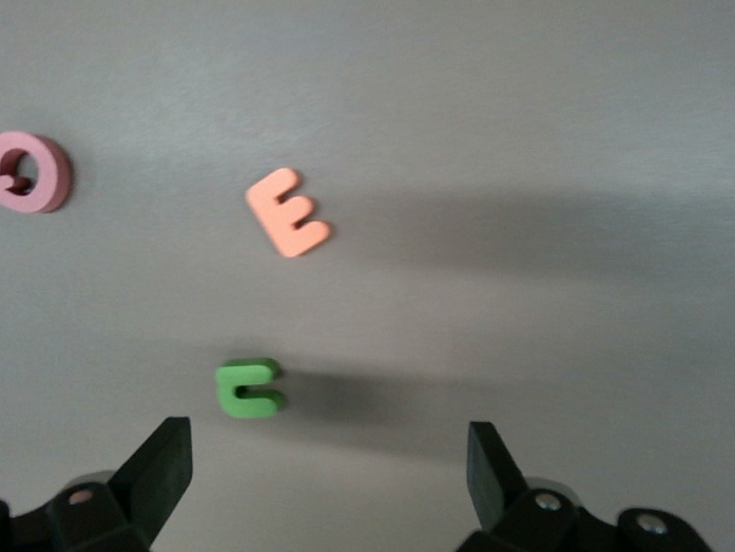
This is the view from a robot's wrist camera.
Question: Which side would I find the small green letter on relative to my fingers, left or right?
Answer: left

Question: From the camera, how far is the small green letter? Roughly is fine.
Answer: 8 inches

